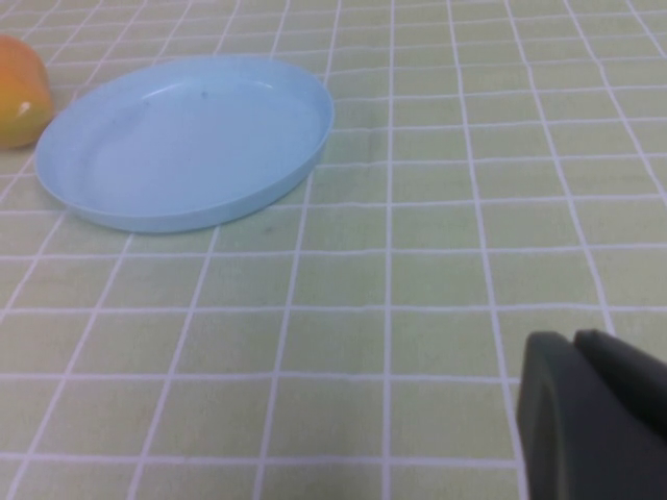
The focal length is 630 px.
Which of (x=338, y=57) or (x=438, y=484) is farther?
(x=338, y=57)

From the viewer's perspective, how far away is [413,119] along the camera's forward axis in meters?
0.440

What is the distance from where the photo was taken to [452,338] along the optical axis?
29.3 centimetres

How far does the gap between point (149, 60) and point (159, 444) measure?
1.275 feet

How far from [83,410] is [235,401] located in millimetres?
67

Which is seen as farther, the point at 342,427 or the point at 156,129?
the point at 156,129

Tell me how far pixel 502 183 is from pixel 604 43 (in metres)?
0.208

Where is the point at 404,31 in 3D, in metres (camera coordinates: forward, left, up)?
(0.550, -0.063, 0.200)

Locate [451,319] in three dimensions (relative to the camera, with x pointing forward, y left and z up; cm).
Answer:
(30.1, -5.7, -2.7)

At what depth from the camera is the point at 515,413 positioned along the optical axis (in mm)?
261

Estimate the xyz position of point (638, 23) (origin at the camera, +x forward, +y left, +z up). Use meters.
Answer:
(0.522, -0.251, 0.197)

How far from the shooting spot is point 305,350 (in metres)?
0.295

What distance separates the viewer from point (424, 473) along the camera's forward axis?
0.801 feet

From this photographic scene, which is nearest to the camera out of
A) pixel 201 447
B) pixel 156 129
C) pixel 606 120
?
pixel 201 447

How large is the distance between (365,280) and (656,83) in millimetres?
278

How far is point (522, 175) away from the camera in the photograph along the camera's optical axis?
0.381 meters

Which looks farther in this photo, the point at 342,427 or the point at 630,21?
the point at 630,21

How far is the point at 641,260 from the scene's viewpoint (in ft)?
1.049

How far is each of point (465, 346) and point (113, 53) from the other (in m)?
0.440

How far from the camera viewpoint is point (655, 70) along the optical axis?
46.1 centimetres

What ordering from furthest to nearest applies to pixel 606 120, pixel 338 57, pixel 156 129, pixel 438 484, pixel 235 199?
pixel 338 57 → pixel 156 129 → pixel 606 120 → pixel 235 199 → pixel 438 484

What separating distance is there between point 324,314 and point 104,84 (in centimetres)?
28.1

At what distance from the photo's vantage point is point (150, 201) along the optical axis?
392 millimetres
